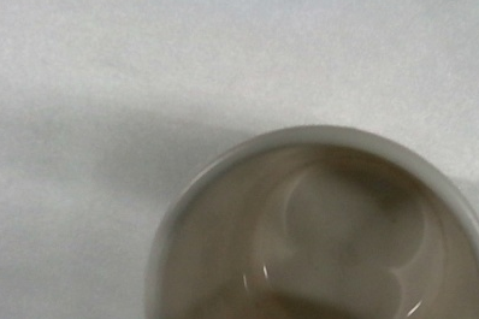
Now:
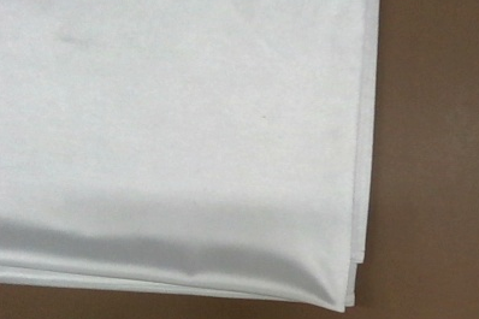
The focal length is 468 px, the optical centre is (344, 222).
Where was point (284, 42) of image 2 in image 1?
out of view
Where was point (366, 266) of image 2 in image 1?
out of view
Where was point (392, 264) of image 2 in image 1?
out of view
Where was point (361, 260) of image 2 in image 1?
out of view
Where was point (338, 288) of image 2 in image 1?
out of view
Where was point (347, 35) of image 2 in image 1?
out of view
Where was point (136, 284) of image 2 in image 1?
out of view
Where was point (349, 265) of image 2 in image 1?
out of view
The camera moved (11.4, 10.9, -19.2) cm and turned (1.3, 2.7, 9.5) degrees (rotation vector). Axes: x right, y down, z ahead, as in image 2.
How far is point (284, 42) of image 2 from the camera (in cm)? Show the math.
In image 1: out of view, so can't triangulate
Depth ≈ 38.6 cm
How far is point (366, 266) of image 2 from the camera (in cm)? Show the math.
In image 1: out of view, so can't triangulate
Depth ≈ 39.9 cm
